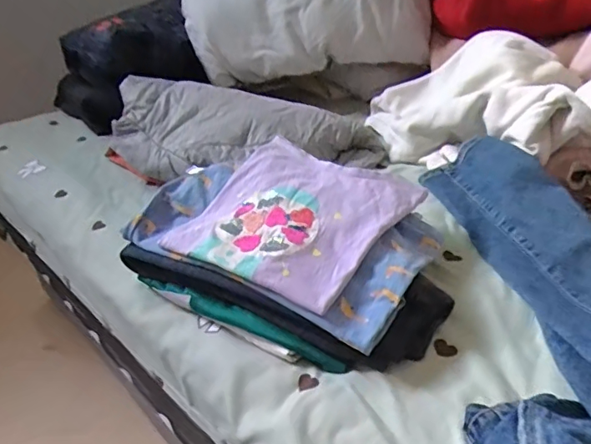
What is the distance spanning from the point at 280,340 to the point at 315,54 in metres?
0.803

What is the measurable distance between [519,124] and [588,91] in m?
0.128

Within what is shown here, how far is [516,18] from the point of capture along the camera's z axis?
101.9 centimetres

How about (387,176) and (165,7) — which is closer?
(387,176)

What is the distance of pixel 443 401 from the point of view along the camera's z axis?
489mm

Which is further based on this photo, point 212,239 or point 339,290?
point 212,239

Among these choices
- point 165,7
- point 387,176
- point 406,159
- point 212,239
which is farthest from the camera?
point 165,7

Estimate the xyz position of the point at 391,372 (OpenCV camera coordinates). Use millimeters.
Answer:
(96, 151, 528)

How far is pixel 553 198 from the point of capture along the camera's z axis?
0.689 metres

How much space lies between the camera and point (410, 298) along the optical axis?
573mm

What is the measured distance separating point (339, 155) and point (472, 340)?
1.584 ft

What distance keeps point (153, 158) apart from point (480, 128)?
577 mm

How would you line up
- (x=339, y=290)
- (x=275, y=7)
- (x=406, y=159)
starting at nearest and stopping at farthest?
(x=339, y=290) → (x=406, y=159) → (x=275, y=7)

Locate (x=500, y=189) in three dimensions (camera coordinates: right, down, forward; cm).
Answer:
(28.7, -4.6, 73.7)

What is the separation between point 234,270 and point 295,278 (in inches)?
2.62

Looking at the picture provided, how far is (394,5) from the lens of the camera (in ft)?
3.927

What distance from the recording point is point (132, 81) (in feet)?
3.800

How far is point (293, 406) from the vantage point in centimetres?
50.3

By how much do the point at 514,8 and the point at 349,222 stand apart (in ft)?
2.188

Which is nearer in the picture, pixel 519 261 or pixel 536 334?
pixel 536 334

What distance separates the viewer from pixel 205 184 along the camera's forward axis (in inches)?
29.74

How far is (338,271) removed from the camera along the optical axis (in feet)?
1.853

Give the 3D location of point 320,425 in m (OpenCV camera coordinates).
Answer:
(0.022, 0.185, 0.480)
